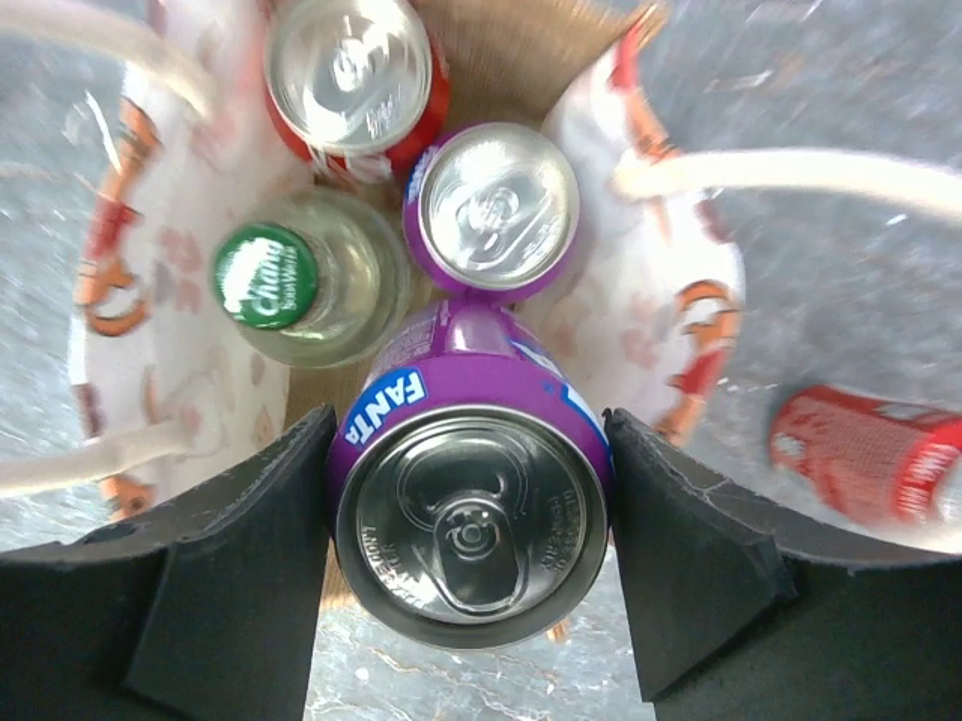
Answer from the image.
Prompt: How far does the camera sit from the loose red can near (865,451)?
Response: 0.256 m.

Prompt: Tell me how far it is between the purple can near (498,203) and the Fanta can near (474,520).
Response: 0.117 m.

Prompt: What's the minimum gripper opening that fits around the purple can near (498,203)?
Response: 0.060 m.

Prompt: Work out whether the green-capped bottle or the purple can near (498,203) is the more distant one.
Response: The purple can.

